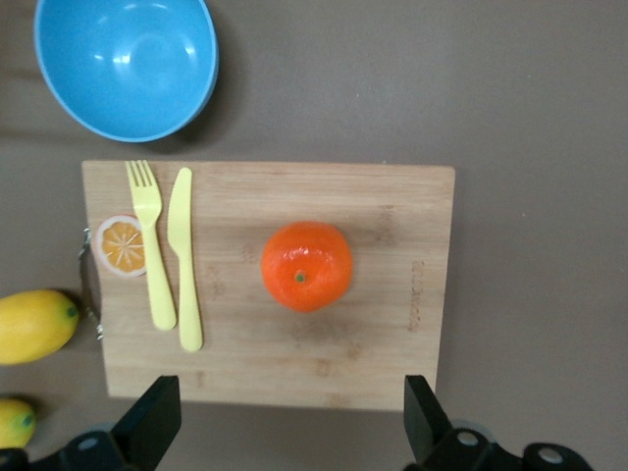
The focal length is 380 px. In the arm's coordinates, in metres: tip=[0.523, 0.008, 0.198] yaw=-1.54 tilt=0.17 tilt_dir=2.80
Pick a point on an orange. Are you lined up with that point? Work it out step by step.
Orange: at (306, 257)
Going straight down, the gripper lands at: (314, 280)
Offset right in the picture ~ -0.005 m
Offset up in the picture ~ 0.018 m
Picture right, in the arm's axes = (cos(yaw), sin(yaw)) = (cos(-1.54), sin(-1.54)) = (0.031, -1.000)
Picture up, in the arm's axes = (-sin(yaw), cos(yaw)) = (1.000, 0.031)
Move = offset right * picture right + offset up * picture up = -0.005 * (0.031, -1.000) + 0.018 * (1.000, 0.031) = (0.018, 0.006) m
Target = tip + move = (0.523, 0.008) + (0.018, 0.006) = (0.541, 0.014) m
Length of the move = sqrt(0.018**2 + 0.006**2) = 0.019 m
Lined up (within 0.02 m)? 0.019 < 0.02, so yes
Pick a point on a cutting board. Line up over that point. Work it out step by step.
Cutting board: at (345, 355)
Going straight down, the gripper lands at: (314, 280)
Offset right in the picture ~ 0.025 m
Offset up in the picture ~ -0.097 m
Picture right, in the arm's axes = (cos(yaw), sin(yaw)) = (cos(-1.54), sin(-1.54)) = (0.031, -1.000)
Picture up, in the arm's axes = (-sin(yaw), cos(yaw)) = (1.000, 0.031)
Move = offset right * picture right + offset up * picture up = 0.025 * (0.031, -1.000) + (-0.097) * (1.000, 0.031) = (-0.096, -0.028) m
Target = tip + move = (0.523, 0.008) + (-0.096, -0.028) = (0.427, -0.020) m
Length of the move = sqrt((-0.096)**2 + (-0.028)**2) = 0.100 m
Lined up to begin with (within 0.02 m)? 0.100 >= 0.02, so no
